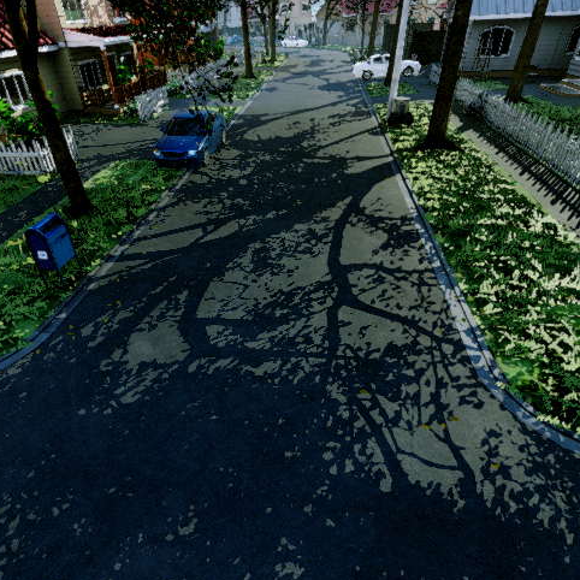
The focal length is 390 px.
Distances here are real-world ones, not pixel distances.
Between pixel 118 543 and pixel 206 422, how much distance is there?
1539 mm

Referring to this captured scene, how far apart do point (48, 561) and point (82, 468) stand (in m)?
0.93

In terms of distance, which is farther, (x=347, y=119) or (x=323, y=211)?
(x=347, y=119)

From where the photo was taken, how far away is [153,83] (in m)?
23.2

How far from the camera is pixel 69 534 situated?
3.72 meters

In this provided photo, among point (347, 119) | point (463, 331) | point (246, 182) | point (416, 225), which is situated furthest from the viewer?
point (347, 119)

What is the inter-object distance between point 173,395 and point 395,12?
2760 inches

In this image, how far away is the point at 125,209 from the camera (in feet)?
32.9

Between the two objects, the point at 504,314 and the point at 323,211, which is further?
the point at 323,211

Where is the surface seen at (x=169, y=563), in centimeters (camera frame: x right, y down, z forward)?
(-115, 259, 358)

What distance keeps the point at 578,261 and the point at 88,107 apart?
71.7 feet

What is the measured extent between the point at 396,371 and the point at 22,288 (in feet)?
23.1

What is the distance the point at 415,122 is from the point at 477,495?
54.4 feet

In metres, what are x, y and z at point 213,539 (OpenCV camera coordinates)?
(-0.76, 2.46, 3.77)

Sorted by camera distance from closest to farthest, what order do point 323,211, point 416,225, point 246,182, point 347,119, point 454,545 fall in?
1. point 454,545
2. point 416,225
3. point 323,211
4. point 246,182
5. point 347,119

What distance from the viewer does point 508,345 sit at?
6.02m

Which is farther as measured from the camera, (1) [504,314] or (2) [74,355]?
(1) [504,314]

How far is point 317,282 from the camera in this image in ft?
24.4

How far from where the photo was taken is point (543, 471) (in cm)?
451

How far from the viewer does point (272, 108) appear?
2095 cm

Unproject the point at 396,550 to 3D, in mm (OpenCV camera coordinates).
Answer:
(993, 2468, 3791)

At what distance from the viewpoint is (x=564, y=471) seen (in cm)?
452

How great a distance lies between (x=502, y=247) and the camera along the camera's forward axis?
27.1 feet
